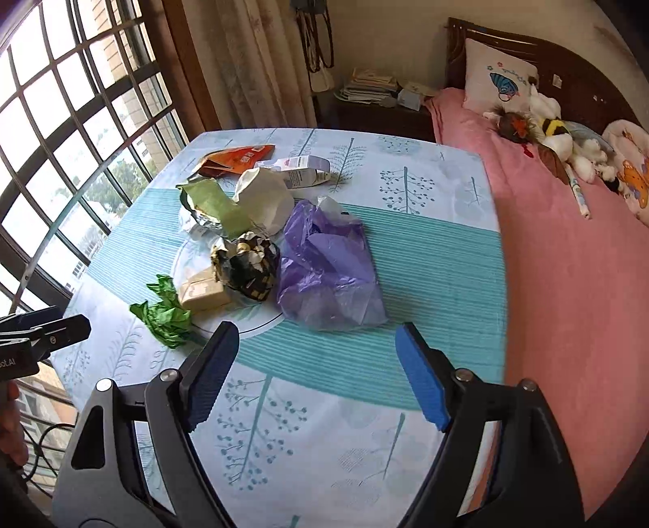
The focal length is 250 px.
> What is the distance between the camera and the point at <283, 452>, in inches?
6.6
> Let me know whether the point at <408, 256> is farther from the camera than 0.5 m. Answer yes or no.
No.
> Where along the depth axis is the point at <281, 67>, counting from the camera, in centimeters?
78.7
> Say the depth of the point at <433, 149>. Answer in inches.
15.5
